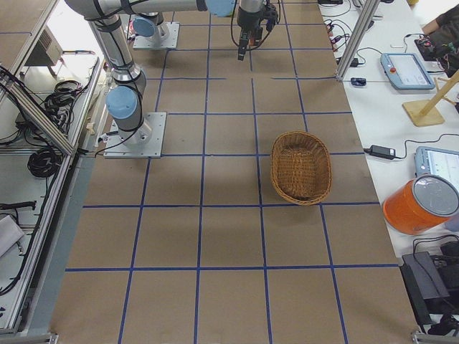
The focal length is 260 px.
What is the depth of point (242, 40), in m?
0.885
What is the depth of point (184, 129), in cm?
125.9
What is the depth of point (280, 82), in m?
1.405
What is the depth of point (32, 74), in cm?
240.0
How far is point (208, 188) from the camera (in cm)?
110.4
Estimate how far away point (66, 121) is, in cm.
209.3
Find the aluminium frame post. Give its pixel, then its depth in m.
(368, 15), 1.101 m
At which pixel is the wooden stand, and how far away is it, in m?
(425, 112), 1.366 m
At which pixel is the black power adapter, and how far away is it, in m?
(374, 150), 1.263 m
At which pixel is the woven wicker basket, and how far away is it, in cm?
(301, 168), 112.6 cm
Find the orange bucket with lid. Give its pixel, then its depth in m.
(425, 203), 0.919 m
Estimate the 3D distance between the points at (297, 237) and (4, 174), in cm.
205.6
